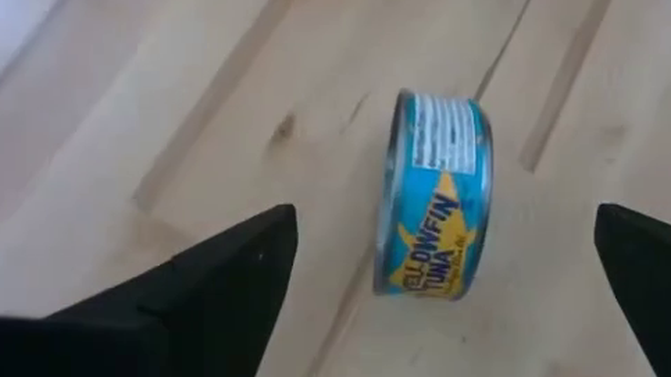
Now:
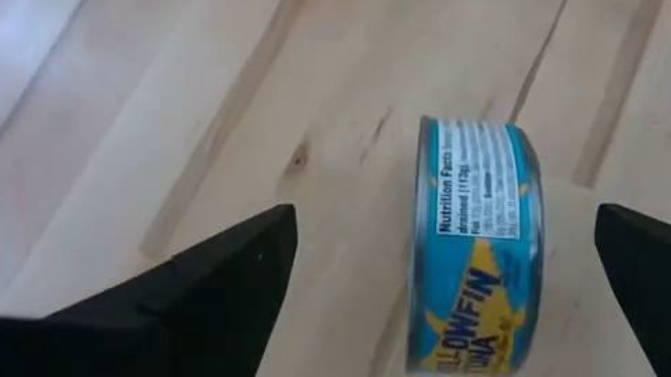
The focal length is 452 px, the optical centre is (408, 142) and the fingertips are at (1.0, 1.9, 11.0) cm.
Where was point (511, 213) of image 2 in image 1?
[470, 157]
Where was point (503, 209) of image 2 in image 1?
[463, 153]
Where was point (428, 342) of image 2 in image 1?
[399, 256]
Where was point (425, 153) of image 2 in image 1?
[404, 114]
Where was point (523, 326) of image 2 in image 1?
[473, 244]
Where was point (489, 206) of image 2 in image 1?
[453, 150]
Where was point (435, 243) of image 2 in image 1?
[410, 175]
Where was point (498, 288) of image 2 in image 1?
[456, 211]
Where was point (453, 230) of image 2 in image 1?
[425, 164]
